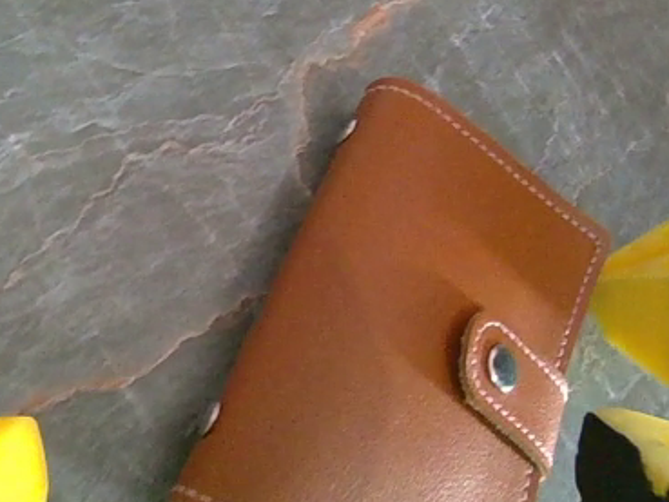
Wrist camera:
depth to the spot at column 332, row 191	6.0 in
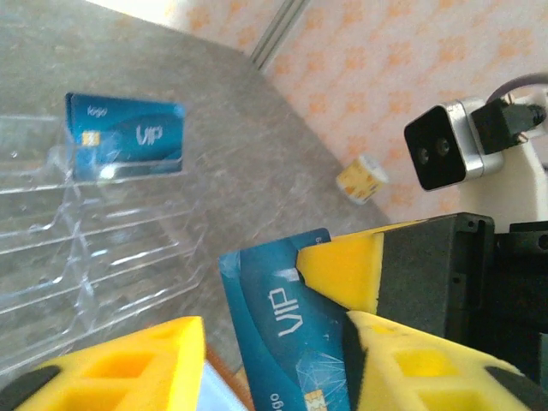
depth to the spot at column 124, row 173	9.4 in
